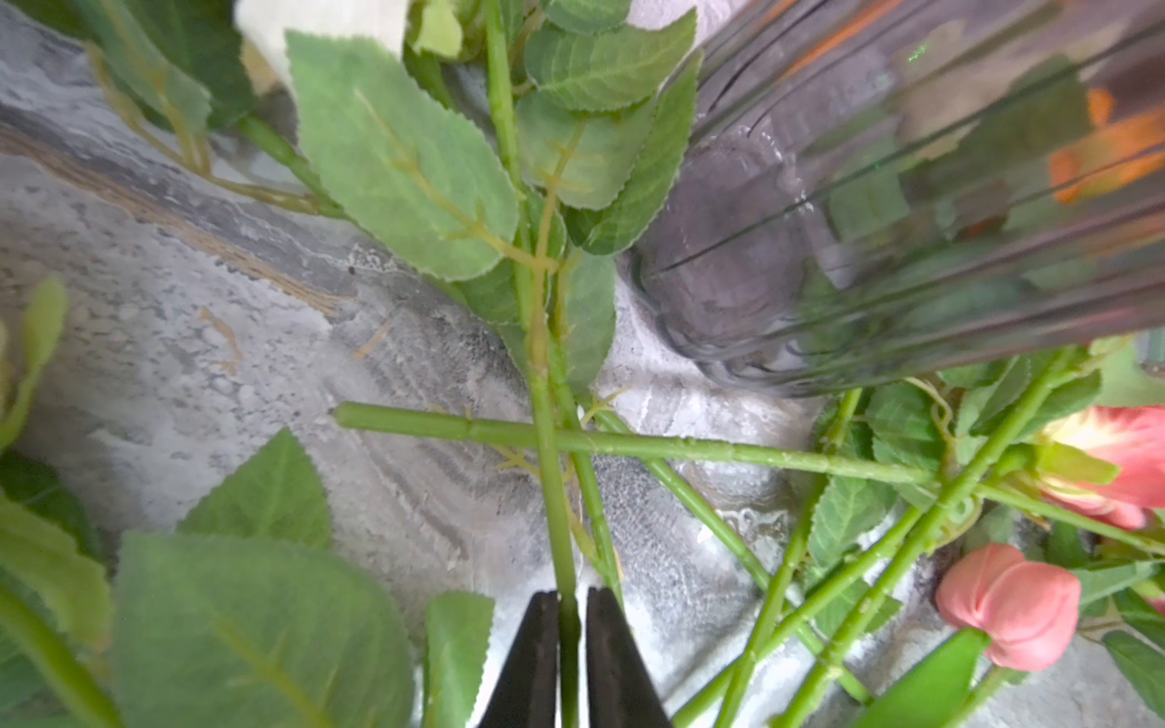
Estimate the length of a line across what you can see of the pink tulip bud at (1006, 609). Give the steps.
Physical span ≈ 3.9 cm
Edge pixels: (987, 656), (1027, 561)
Apparent span = √((1027 - 987)² + (656 - 561)²) = 103 px
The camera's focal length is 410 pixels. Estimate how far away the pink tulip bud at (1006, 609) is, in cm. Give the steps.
Distance = focal length × physical span / apparent span = 410 × 3.9 / 103 = 15.5 cm
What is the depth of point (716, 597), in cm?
14.3
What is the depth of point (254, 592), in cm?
7.8
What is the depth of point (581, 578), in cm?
12.7
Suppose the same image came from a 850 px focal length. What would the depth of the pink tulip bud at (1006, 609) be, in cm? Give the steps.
Distance = focal length × physical span / apparent span = 850 × 3.9 / 103 = 32.2 cm
